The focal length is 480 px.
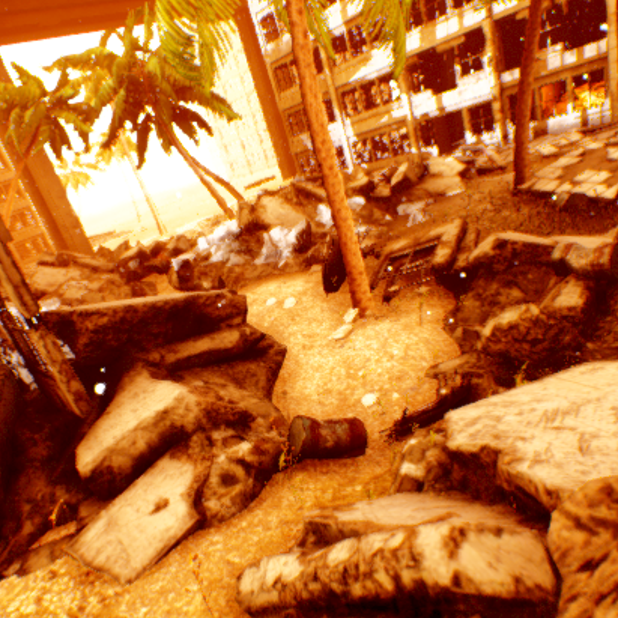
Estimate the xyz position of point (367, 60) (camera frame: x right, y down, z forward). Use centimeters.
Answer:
(325, -1435, 3016)

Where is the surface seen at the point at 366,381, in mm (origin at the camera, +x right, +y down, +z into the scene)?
(912, 1229, 7973)

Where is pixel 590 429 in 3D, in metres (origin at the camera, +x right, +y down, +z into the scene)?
(2.24, 0.99, 4.01)

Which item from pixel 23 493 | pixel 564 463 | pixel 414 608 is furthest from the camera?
pixel 23 493

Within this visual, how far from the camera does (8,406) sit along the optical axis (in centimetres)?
658

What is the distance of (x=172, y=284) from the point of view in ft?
52.4

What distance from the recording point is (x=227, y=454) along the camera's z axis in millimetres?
5708

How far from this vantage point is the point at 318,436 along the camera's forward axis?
5983mm

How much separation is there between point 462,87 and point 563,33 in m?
9.04

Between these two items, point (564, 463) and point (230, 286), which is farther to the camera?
point (230, 286)

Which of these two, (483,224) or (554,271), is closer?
(554,271)

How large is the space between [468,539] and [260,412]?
413 centimetres

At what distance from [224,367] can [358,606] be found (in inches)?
214

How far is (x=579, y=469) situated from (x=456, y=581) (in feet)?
4.30

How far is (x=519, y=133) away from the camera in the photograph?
1560cm

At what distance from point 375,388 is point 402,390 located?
0.44 metres

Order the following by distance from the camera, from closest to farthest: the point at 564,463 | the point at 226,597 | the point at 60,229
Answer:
the point at 564,463, the point at 226,597, the point at 60,229

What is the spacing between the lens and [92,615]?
4.04 m

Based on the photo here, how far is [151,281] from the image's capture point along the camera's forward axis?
672 inches

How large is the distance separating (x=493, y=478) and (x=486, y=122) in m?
36.1

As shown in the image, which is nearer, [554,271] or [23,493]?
[23,493]

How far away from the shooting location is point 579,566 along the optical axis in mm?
2043

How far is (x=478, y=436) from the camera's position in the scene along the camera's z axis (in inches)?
174
